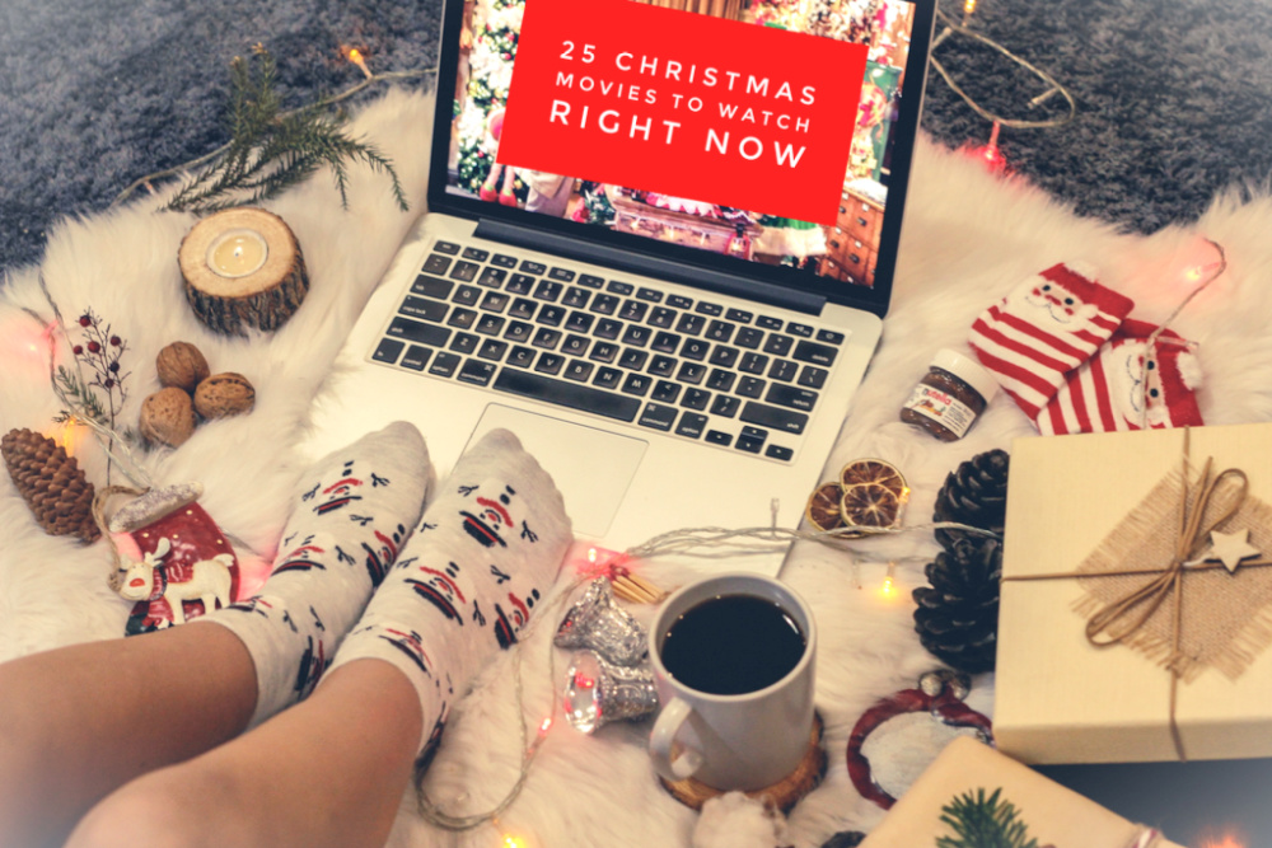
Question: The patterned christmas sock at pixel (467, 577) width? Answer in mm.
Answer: Roughly 81 mm.

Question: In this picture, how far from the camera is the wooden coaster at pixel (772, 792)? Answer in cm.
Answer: Roughly 88.2 cm.

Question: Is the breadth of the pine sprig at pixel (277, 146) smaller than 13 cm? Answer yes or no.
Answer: Yes.

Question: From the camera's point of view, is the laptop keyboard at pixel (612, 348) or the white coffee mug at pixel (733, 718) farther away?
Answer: The laptop keyboard.

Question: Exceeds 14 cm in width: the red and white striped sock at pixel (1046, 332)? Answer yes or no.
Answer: No.

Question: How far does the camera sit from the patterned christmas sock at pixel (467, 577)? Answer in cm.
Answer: Roughly 97.2 cm.

